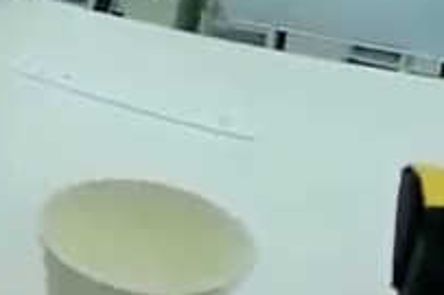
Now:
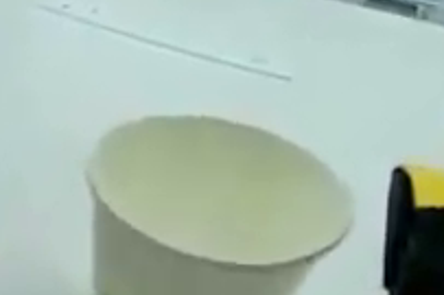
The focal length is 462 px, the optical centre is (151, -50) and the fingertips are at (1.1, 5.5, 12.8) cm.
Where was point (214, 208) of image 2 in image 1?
[140, 255]
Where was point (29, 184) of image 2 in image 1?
[3, 234]
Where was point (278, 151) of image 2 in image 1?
[203, 211]
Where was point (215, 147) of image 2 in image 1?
[150, 207]
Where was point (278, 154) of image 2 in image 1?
[202, 213]
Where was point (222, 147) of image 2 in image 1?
[155, 207]
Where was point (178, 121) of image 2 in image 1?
[121, 184]
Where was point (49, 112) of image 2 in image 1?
[22, 171]
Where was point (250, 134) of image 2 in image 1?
[181, 196]
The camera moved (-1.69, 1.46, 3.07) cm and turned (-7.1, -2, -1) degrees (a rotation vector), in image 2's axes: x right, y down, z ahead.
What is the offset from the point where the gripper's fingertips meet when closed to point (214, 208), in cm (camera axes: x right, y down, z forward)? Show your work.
In image 1: (140, 255)
Lens distortion: too large to triangulate
Depth ≈ 10.6 cm
Right of the camera ≈ 1.6 cm
Down from the camera ≈ 6.7 cm
Offset = (right, down, depth) - fingertips = (1.6, 6.7, 10.6) - (1.1, 5.5, 12.8) = (0.5, 1.2, -2.2) cm
Would closing now pinch that exact spot? maybe
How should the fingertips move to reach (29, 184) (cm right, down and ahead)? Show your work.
In image 1: (3, 234)
Lens distortion: too large to triangulate
Depth ≈ 20.7 cm
Right of the camera ≈ -6.2 cm
Down from the camera ≈ 11.9 cm
Offset = (right, down, depth) - fingertips = (-6.2, 11.9, 20.7) - (1.1, 5.5, 12.8) = (-7.3, 6.4, 7.9) cm
Would closing now pinch that exact spot? no
